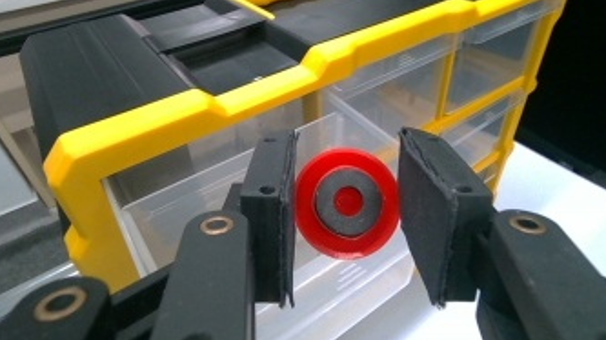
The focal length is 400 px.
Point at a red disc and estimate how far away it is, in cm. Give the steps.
Location: (344, 248)
Edge pixels: (346, 150), (346, 259)
Span in the image = 259 - 150 = 109 px
True span: about 2.5 cm
Depth = focal length * true span / span in the image = 400 * 2.5 / 109 = 9.2 cm
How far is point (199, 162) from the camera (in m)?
0.204
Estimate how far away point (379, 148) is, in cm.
19.3
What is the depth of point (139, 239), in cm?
16.1
